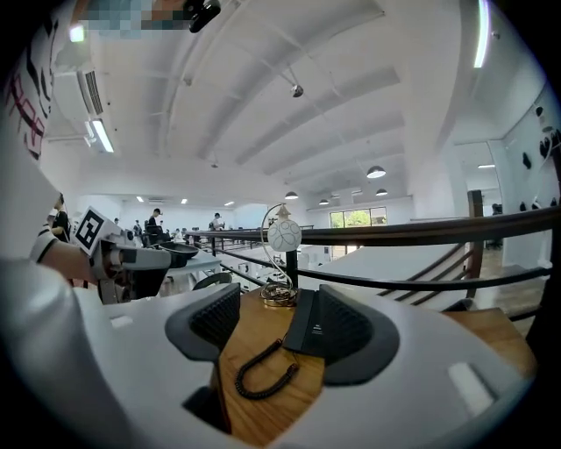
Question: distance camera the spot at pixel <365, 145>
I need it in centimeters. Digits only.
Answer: 364.8

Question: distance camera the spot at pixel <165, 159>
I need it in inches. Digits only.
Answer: 146.2

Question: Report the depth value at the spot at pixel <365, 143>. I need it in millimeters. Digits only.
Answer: 3564

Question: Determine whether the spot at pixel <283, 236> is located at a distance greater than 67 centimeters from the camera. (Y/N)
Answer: N.

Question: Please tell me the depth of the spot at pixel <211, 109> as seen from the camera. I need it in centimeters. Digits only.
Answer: 244.6

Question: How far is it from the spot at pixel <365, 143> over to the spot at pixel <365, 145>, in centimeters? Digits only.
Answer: 8.8

